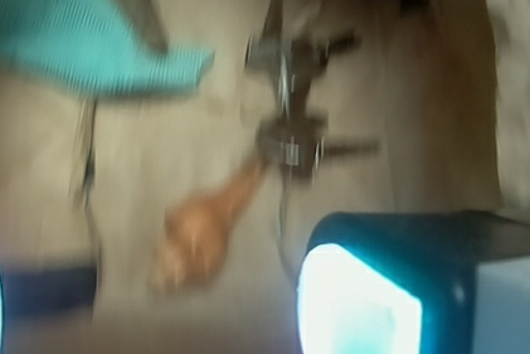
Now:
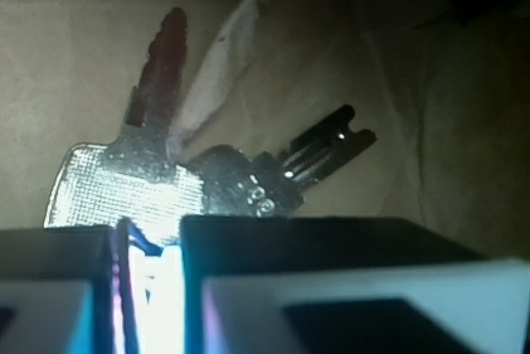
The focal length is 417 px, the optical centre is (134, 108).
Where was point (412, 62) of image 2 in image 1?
[391, 29]
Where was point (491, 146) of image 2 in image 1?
[417, 65]
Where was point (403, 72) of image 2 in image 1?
[387, 33]
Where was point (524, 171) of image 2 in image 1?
[430, 77]
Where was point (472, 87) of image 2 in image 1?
[412, 41]
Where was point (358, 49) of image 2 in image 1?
[370, 22]
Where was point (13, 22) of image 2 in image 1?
[239, 0]
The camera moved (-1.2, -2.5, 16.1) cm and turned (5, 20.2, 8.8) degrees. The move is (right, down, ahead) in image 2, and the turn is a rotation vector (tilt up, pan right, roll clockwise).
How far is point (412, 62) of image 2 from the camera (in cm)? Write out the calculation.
Match in image 1: (391, 29)
Lens distortion: too large to triangulate
Depth ≈ 8.3 cm
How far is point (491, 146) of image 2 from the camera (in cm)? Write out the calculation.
Match in image 1: (417, 65)
Lens distortion: too large to triangulate
Depth ≈ 7.8 cm
